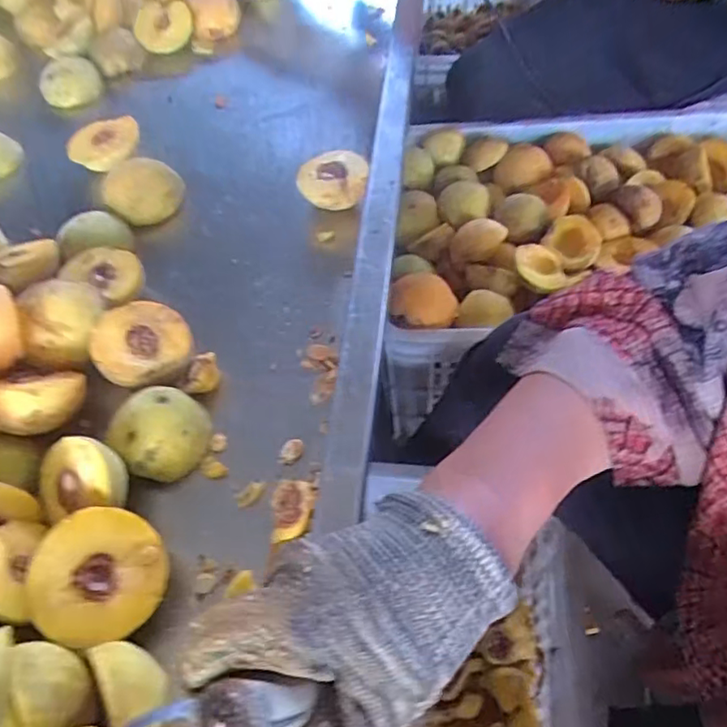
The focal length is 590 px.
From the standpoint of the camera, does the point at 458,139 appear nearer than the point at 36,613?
No

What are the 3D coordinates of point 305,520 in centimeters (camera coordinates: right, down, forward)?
(-3.7, 9.9, 37.0)

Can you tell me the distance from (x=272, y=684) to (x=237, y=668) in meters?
0.012

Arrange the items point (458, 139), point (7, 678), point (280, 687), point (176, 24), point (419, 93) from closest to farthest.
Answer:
point (280, 687) < point (7, 678) < point (176, 24) < point (458, 139) < point (419, 93)

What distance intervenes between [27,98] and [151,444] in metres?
0.550

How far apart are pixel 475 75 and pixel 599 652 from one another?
702 millimetres

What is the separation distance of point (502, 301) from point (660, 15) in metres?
0.434

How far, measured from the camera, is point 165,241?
0.538m

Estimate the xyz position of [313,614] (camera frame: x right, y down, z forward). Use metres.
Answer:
(-0.016, 0.080, 0.187)

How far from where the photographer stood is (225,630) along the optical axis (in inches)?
7.31

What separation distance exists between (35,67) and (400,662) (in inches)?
31.76

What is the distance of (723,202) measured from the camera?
704 mm

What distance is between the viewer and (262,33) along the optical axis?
2.666 ft

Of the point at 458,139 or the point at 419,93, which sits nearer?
the point at 458,139

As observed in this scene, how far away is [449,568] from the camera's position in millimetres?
204

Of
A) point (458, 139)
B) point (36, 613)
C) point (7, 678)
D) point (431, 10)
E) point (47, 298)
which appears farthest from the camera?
point (431, 10)

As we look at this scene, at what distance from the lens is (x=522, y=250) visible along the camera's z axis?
64.5 centimetres

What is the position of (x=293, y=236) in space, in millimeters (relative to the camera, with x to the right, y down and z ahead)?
(-63, -115, 530)

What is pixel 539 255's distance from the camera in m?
0.649

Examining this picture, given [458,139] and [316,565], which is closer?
[316,565]

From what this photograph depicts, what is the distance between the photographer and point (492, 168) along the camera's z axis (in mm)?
763

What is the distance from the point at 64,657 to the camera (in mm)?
310
